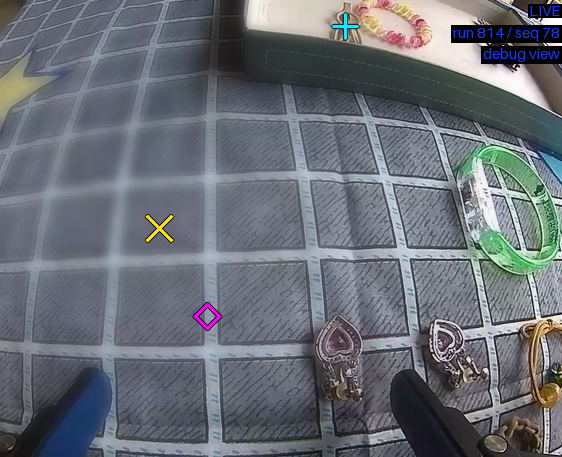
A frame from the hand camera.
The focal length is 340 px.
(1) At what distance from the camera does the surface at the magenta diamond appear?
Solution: 127mm.
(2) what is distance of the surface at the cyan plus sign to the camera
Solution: 212mm.
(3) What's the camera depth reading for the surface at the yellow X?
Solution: 141mm.
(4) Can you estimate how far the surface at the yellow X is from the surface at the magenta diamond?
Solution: 45mm.
